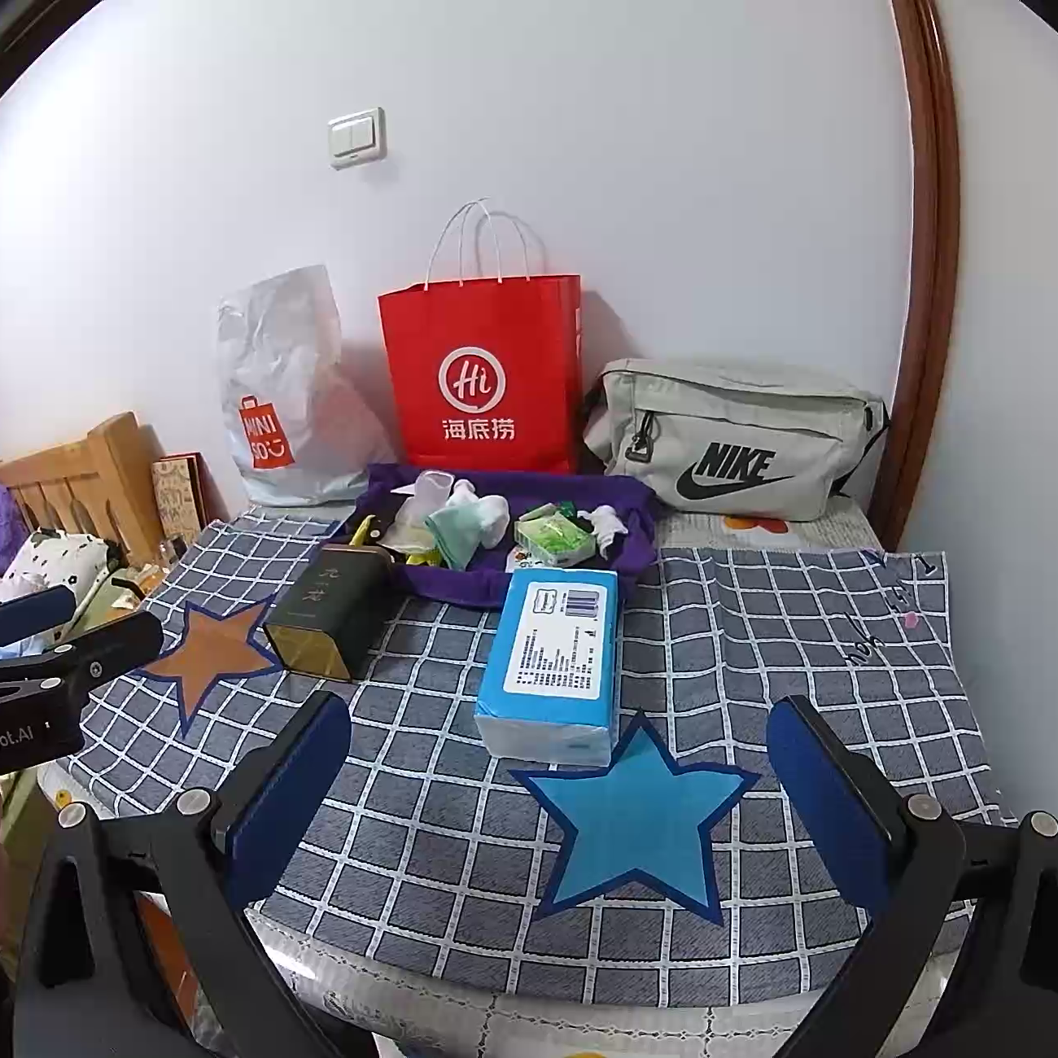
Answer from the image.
How wide is the blue box, for grasping purposes?

9.0cm

I'd like the distance from the camera to the blue box.

31.6cm

Work out how far the purple towel near (478, 585) is from the camera's viewpoint.

45.4cm

